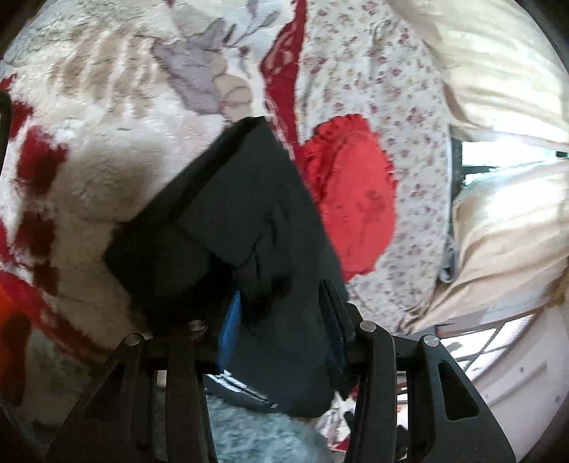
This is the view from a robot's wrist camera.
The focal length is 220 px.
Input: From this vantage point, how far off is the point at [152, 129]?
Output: 10.2 cm
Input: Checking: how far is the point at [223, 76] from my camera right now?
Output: 17.0 cm
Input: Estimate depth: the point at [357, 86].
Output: 48.4 cm
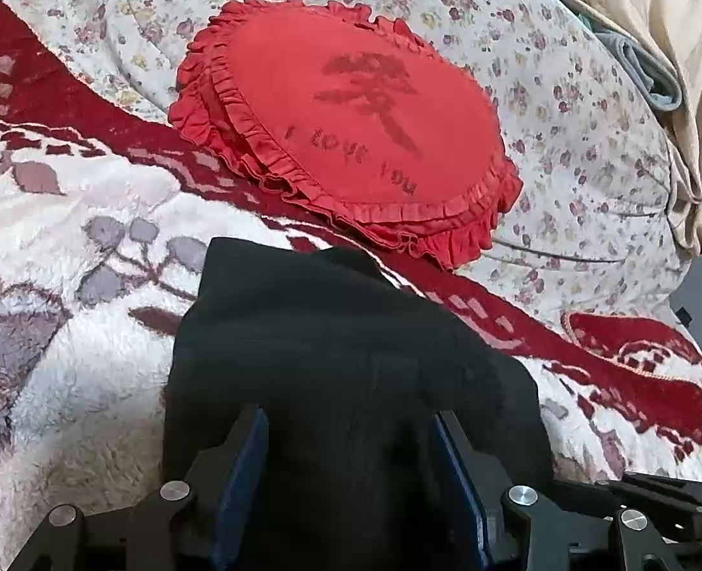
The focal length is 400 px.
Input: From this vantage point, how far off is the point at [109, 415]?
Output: 11.7 cm
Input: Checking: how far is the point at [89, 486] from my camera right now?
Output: 9.5 cm
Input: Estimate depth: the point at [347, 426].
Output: 12.4 cm
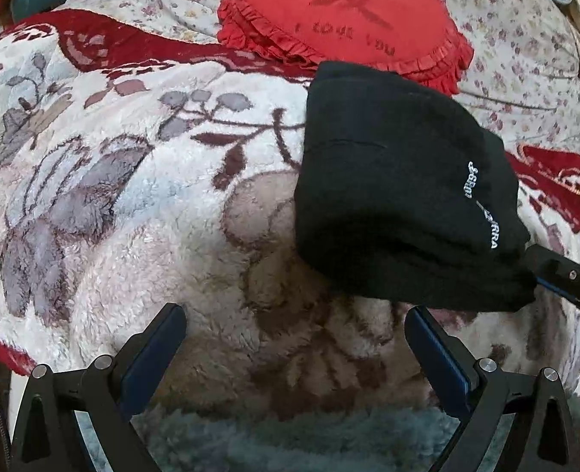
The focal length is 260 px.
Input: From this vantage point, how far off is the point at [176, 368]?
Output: 10.2 cm
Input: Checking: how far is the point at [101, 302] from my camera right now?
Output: 10.7 cm
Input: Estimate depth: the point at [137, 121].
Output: 15.5 cm
